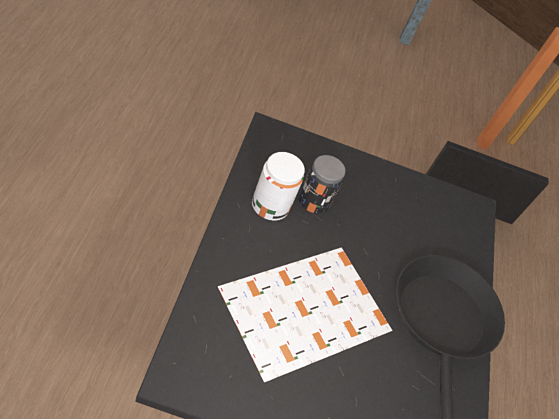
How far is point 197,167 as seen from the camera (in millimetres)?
2537

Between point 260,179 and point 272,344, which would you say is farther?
point 260,179

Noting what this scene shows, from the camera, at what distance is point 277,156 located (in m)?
1.325

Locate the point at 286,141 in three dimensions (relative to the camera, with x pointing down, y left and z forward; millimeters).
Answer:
(-164, -16, 1553)

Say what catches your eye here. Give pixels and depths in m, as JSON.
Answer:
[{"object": "jar", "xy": [278, 186], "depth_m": 1.303}]

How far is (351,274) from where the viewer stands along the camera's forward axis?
136.4 centimetres

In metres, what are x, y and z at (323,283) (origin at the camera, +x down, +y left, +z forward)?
(0.152, -0.090, 1.332)

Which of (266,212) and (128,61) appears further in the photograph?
(128,61)

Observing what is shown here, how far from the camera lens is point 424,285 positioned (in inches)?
54.73

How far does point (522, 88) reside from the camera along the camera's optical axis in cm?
275.0

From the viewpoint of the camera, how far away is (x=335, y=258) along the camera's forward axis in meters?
1.379

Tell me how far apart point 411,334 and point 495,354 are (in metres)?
1.218

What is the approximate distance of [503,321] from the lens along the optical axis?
52.48 inches

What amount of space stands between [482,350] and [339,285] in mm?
314

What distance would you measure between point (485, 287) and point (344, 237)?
319 mm

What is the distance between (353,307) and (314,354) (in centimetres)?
14.2

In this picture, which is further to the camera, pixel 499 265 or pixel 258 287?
pixel 499 265

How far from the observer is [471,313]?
137.5 cm
